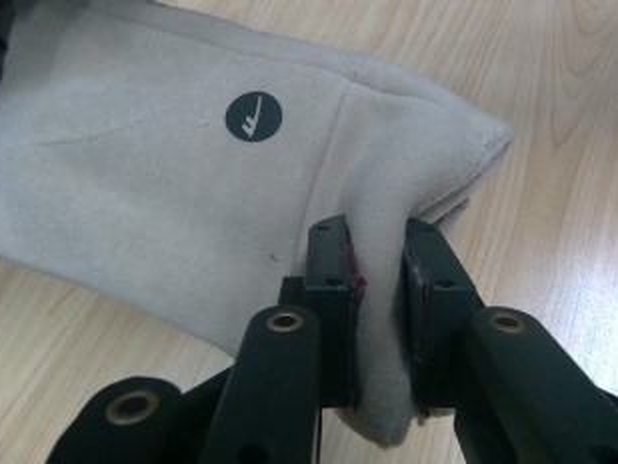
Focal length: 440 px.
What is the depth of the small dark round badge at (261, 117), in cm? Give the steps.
Real size ≈ 1.8 cm
Endpoints: (227, 117), (281, 117)
Size in the image = 281 − 227 = 54 px
Distance from the camera = focal length × real size ÷ size in the image = 440 × 1.8 ÷ 54 = 14.7 cm
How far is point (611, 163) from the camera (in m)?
0.209
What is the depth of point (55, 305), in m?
0.240
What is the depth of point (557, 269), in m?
0.195
